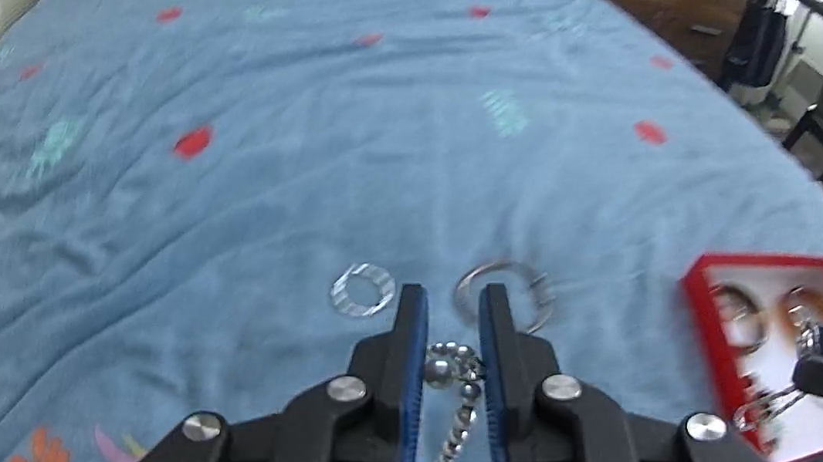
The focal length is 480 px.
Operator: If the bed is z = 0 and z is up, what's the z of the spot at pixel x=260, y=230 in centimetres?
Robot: 0.0
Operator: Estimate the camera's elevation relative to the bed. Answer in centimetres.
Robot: 28.7
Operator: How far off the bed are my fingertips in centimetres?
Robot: 17.8
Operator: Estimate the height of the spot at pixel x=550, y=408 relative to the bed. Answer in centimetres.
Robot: 21.2
